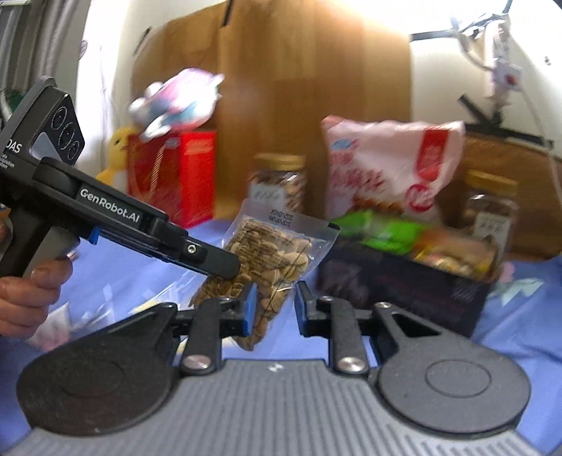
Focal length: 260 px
sensor-to-pink printed snack bag seen at x=390, y=168 distance (millimetres):
359
camera proximity the surface at x=262, y=300 vs the dark open-topped cardboard box seen at x=404, y=284:
surface at x=262, y=300
the surface at x=141, y=56 distance to camera (millimetres):
605
